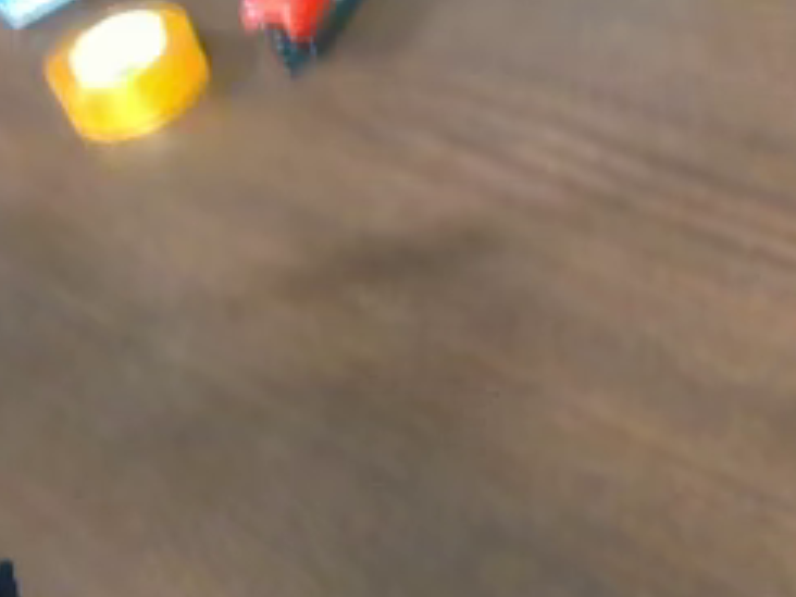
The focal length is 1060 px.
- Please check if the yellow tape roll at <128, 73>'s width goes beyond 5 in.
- nope
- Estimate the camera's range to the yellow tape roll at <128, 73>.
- 380 mm
